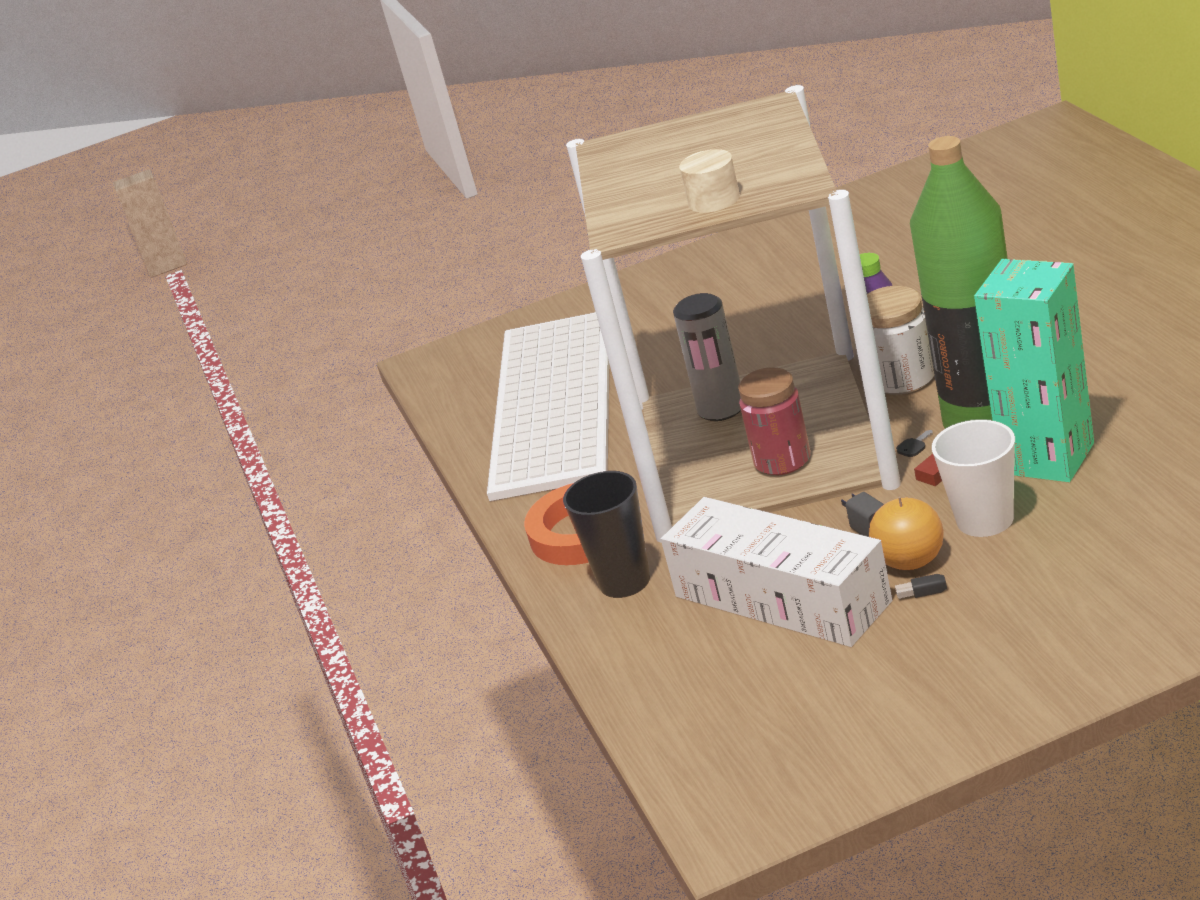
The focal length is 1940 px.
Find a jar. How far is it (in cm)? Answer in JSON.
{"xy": [900, 339], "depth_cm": 202.8}
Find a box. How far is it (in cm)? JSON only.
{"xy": [1036, 365], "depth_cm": 181.0}
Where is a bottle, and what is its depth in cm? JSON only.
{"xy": [955, 276], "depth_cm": 186.6}
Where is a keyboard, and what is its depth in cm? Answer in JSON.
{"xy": [550, 408], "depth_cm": 219.0}
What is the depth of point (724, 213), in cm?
178.9
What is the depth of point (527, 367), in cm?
227.7
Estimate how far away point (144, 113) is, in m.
6.200
